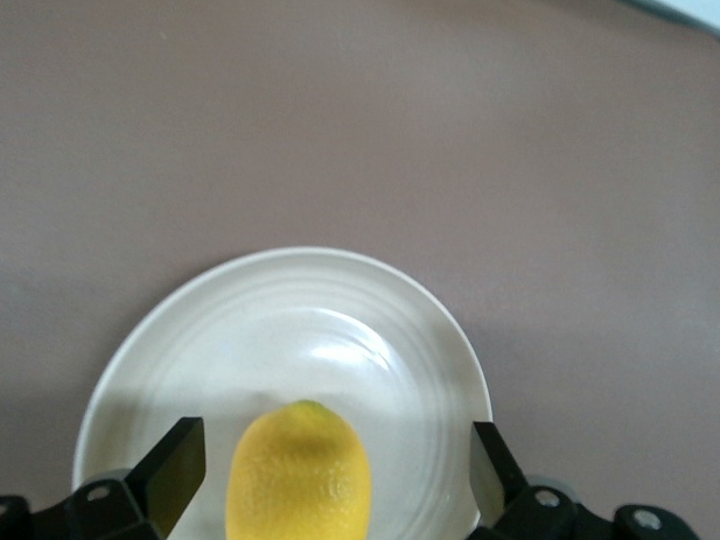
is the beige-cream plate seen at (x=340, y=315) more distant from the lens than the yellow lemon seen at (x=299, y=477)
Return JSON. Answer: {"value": true}
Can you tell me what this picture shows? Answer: A yellow lemon sits on a round, glossy off-white plate on a plain brownish-grey surface, with two black gripper fingers reaching in from the bottom corners.
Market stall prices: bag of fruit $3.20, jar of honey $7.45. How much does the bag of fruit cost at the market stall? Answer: The bag of fruit costs $3.20.
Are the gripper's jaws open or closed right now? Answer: The gripper is open.
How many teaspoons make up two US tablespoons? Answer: Two US tablespoons equal six teaspoons.
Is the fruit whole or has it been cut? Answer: It looks whole
